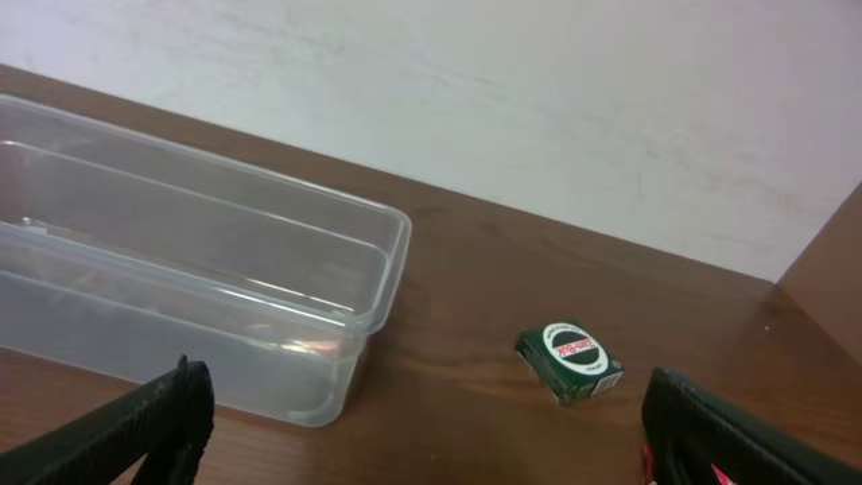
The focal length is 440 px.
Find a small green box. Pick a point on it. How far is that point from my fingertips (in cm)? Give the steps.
Where the fingertips would meet: pixel (426, 400), depth ~ 9.5 cm
Small green box: pixel (575, 368), depth ~ 33.6 cm
Forward = object depth - fingertip depth = 33.6 - 9.5 = 24.1 cm
Right of the fingertips ~ 11.5 cm
Down from the fingertips ~ 6.4 cm
Distance = sqrt(forward**2 + right**2 + down**2) = sqrt(24.1**2 + 11.5**2 + 6.4**2) = 27.5 cm
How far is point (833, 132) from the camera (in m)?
0.545
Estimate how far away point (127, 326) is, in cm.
23.0
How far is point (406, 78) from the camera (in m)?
0.549
